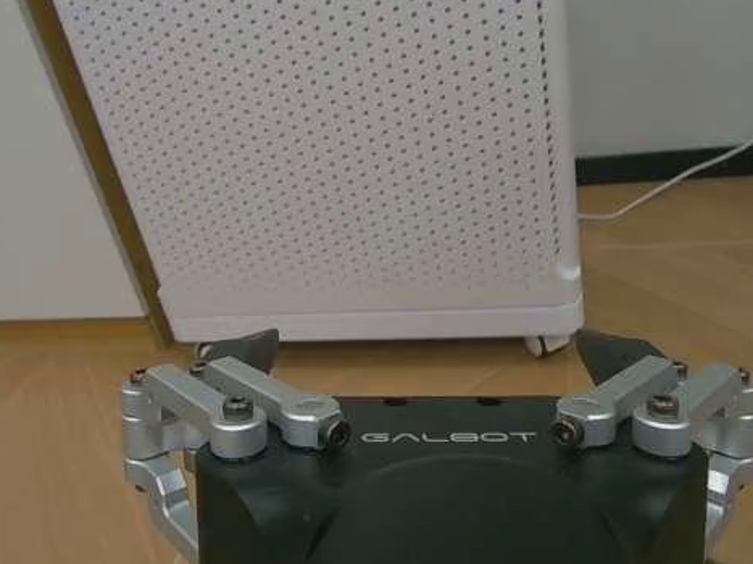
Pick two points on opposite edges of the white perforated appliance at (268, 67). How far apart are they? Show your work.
Real span ≈ 53.8 cm
Edges: (82, 71), (564, 62)
Span in the image = √((564 − 82)² + (71 − 62)²) = 482 px
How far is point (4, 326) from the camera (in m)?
1.07
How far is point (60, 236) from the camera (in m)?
0.88
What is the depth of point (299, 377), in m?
0.86
